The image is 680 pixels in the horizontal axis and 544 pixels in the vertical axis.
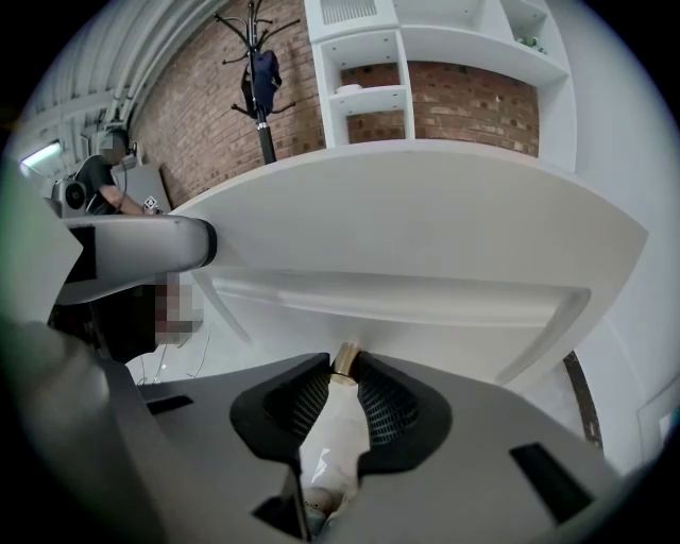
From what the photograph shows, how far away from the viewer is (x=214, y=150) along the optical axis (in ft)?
2.790

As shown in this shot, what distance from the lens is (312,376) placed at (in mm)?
83

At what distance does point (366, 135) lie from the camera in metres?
0.650

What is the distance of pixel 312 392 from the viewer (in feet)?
0.273

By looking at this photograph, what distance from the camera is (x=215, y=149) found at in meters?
0.844

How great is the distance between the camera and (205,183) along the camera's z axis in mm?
1036

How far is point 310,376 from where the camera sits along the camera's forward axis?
8.1cm

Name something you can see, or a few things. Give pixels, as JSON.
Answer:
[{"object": "small brass drawer knob", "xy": [347, 359]}, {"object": "coat stand", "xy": [259, 75]}]

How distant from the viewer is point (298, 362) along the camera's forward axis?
86mm
